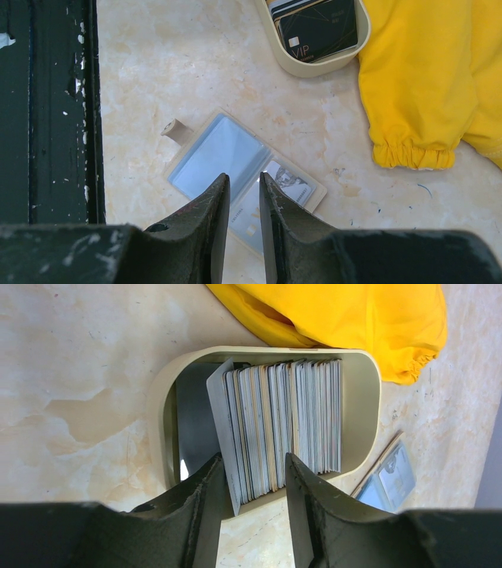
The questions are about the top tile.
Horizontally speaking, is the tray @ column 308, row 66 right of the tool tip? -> Yes
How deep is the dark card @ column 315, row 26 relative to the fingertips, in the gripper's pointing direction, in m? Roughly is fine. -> That'd be 0.19 meters.
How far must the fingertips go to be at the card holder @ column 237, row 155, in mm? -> Roughly 135 millimeters.
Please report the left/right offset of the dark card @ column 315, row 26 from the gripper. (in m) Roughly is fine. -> Maybe 0.08 meters to the right.
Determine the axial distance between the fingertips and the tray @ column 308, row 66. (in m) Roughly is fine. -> 0.15 meters more.
